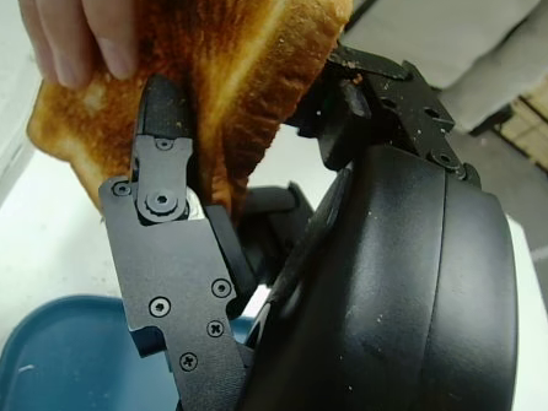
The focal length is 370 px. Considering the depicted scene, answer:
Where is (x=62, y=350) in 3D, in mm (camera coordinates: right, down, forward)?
(-111, 76, 183)

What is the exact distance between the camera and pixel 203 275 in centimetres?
7.2

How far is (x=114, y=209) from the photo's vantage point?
0.248 ft

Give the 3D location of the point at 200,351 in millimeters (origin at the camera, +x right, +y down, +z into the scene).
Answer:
(-13, 27, 65)

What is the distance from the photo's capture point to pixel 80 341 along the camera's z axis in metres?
0.190

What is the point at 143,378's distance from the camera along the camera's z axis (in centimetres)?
19.8

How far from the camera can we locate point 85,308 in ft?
0.646

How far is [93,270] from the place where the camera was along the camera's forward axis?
0.216 metres

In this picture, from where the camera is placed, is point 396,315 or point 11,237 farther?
point 11,237

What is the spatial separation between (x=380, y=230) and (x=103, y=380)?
18.6cm

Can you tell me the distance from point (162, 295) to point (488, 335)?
0.057 meters

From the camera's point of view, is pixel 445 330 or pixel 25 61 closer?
pixel 445 330

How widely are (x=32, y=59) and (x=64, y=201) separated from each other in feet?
0.397

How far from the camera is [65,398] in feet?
0.567

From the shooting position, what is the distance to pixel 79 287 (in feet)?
0.677

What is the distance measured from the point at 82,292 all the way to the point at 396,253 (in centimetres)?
19.9

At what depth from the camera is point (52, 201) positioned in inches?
8.77

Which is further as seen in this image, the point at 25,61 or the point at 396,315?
the point at 25,61

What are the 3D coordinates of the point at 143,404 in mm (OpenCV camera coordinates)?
(-72, 109, 191)

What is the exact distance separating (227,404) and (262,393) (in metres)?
0.010

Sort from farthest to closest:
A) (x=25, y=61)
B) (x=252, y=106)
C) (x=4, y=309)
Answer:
(x=25, y=61), (x=4, y=309), (x=252, y=106)

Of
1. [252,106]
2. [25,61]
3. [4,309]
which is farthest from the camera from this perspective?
[25,61]

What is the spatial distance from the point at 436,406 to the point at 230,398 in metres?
0.033
